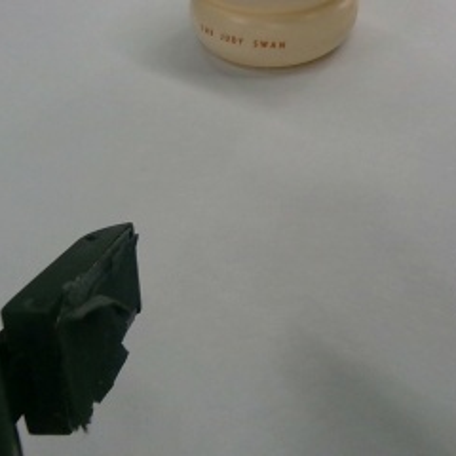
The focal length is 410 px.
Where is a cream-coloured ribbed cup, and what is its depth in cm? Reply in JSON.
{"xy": [268, 33], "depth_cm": 22.0}
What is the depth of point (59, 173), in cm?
20.5
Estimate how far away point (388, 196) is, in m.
0.188
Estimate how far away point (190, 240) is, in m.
0.178
